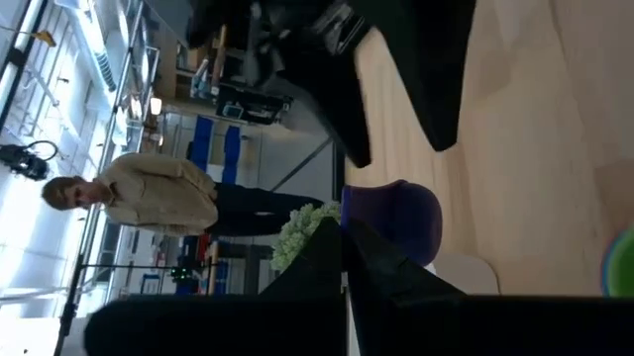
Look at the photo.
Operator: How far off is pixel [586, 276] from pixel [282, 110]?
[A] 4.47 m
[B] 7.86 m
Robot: [A]
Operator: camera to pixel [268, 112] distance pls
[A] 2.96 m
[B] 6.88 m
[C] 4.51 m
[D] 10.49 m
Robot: [C]
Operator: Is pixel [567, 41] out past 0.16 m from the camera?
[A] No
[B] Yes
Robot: [B]
